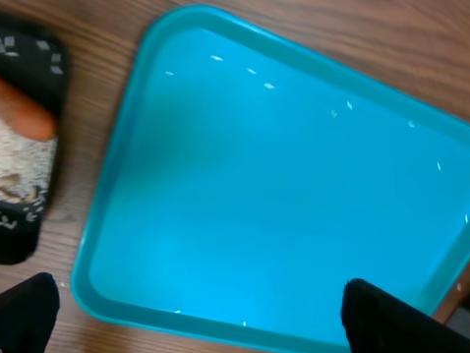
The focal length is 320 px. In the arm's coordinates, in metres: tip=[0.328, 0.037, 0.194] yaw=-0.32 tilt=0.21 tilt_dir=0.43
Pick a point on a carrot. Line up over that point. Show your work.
Carrot: pixel (27, 117)
Spot straight below the gripper: (165, 147)
Error right in the picture ≈ -0.101 m
Error up in the picture ≈ 0.032 m
Picture right, in the arm's axes = (cos(yaw), sin(yaw)) = (cos(-0.32), sin(-0.32)) = (0.949, -0.315)
Picture up, in the arm's axes = (-sin(yaw), cos(yaw)) = (0.315, 0.949)
Move = error right × picture right + error up × picture up = -0.101 × (0.949, -0.315) + 0.032 × (0.315, 0.949) = (-0.086, 0.062) m
Target = tip + move = (0.328, 0.037) + (-0.086, 0.062) = (0.242, 0.099) m
Distance to move = √((-0.086)² + 0.062²) = 0.106 m
Lined up already (within 0.02 m)? 0.106 ≥ 0.02, so no
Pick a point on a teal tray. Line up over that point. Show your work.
Teal tray: pixel (293, 182)
Spot straight below the gripper: (165, 147)
Error right in the picture ≈ 0.123 m
Error up in the picture ≈ -0.038 m
Picture right, in the arm's axes = (cos(yaw), sin(yaw)) = (cos(-0.32), sin(-0.32)) = (0.949, -0.315)
Picture up, in the arm's axes = (-sin(yaw), cos(yaw)) = (0.315, 0.949)
Move = error right × picture right + error up × picture up = 0.123 × (0.949, -0.315) + (-0.038) × (0.315, 0.949) = (0.105, -0.075) m
Target = tip + move = (0.328, 0.037) + (0.105, -0.075) = (0.433, -0.038) m
Distance to move = √(0.105² + (-0.075)²) = 0.129 m
Lined up already (within 0.02 m)? 0.129 ≥ 0.02, so no
